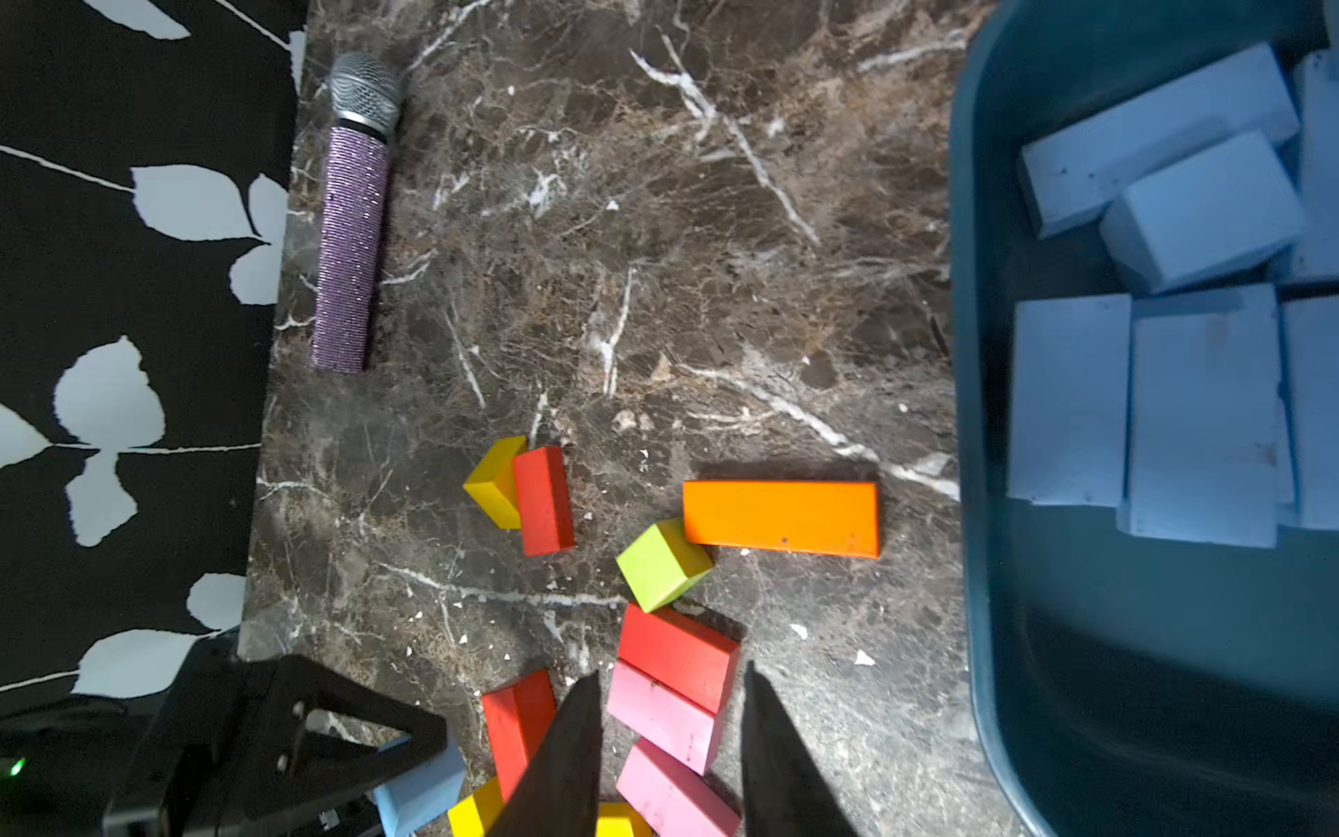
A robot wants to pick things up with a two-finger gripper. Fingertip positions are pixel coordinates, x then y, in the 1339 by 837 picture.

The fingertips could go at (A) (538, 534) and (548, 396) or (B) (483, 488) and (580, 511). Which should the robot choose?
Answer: B

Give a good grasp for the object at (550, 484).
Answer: [[534, 428], [538, 575]]

